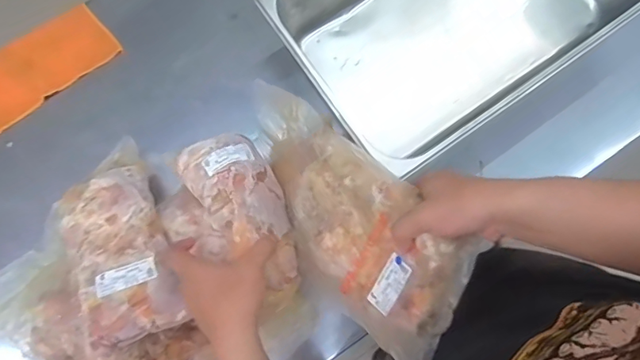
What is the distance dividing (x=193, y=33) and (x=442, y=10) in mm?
420

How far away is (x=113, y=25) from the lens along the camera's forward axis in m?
0.772

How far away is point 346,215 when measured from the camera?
1.792ft

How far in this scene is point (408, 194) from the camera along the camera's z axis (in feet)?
1.614

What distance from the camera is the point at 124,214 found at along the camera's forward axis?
64.1cm

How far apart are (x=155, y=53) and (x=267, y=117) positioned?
0.275 m

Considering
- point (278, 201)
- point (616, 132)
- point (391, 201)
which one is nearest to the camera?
point (391, 201)

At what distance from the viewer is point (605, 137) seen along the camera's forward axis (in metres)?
0.757

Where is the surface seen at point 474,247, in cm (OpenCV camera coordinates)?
(15.3, 6.7, 46.4)

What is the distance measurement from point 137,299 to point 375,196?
311mm

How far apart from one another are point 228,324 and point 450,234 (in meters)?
0.236

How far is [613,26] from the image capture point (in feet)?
2.012

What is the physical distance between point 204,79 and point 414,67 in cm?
34.7

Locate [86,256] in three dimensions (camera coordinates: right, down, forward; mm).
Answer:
(-293, 96, 618)

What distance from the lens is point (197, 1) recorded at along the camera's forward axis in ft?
2.580

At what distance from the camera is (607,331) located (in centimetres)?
33.0

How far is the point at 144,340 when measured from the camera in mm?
655

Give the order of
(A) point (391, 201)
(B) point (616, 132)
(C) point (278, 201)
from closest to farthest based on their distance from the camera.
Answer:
1. (A) point (391, 201)
2. (C) point (278, 201)
3. (B) point (616, 132)

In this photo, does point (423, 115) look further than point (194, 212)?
Yes

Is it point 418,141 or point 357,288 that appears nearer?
point 357,288

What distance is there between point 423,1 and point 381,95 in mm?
192

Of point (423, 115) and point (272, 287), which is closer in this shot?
point (272, 287)

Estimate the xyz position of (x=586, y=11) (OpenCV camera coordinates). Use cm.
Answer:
(44.8, -28.3, 77.8)
